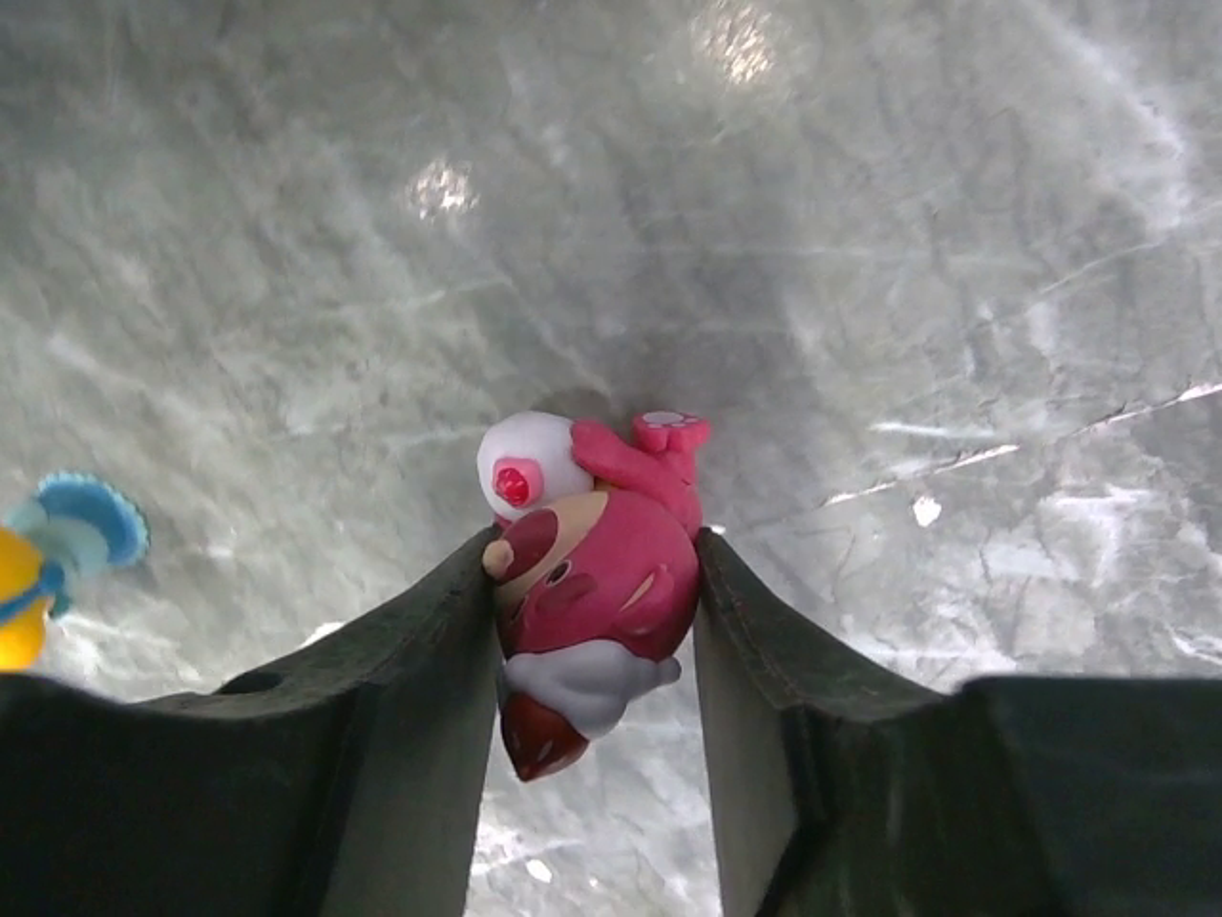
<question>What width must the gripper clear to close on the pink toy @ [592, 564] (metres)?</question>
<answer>approx. 0.03 m</answer>
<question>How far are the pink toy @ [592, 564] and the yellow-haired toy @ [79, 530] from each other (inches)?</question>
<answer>approx. 5 in</answer>
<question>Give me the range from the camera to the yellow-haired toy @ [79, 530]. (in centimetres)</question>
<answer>approx. 16 cm</answer>
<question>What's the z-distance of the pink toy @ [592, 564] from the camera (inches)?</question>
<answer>approx. 5 in</answer>
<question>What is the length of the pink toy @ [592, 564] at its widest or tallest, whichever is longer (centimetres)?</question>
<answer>approx. 6 cm</answer>
